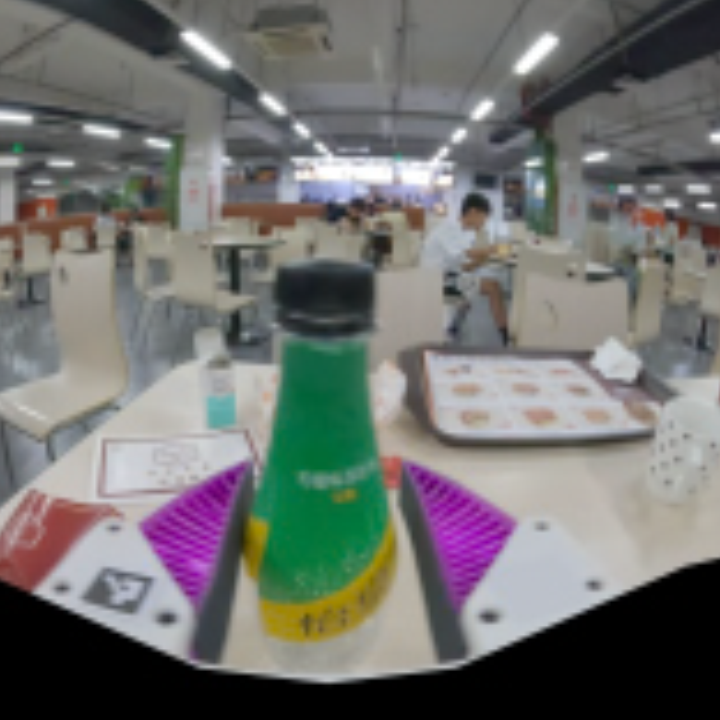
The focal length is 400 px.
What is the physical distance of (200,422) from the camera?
0.42 meters

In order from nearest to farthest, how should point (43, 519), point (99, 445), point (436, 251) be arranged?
point (43, 519), point (99, 445), point (436, 251)

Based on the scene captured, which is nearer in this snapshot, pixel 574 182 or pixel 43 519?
pixel 43 519

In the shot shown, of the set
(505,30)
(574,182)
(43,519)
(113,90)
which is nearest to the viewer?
(43,519)

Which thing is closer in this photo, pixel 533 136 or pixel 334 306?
pixel 334 306

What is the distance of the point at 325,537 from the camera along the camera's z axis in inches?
3.89

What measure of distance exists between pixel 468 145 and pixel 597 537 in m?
7.77

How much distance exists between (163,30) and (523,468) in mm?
4706

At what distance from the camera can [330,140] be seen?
22.159 feet

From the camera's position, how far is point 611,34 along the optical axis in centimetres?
260.8

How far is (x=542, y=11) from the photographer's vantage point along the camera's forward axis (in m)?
2.64

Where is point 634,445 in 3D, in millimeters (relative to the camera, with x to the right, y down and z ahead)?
(327, 111, 387)

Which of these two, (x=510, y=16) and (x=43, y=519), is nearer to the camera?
(x=43, y=519)

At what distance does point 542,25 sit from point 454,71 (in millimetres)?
2093

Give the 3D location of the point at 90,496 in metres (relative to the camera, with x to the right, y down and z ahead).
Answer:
(-0.229, 0.126, 0.277)

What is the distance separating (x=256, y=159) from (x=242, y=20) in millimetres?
3299

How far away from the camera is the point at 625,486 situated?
12.63 inches

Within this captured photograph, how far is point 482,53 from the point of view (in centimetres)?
406.1

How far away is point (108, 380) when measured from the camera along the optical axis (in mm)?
1148

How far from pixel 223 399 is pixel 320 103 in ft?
23.92

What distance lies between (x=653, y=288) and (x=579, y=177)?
17.804ft

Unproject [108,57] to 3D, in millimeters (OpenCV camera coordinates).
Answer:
(-3279, -3905, 3338)

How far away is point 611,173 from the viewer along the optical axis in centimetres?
623.3
